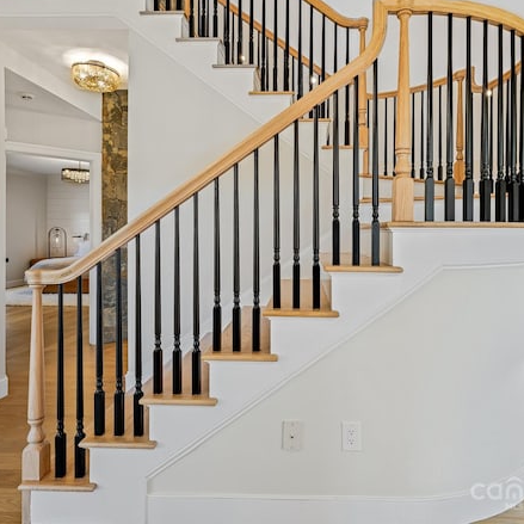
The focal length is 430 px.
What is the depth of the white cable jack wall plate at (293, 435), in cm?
177.4
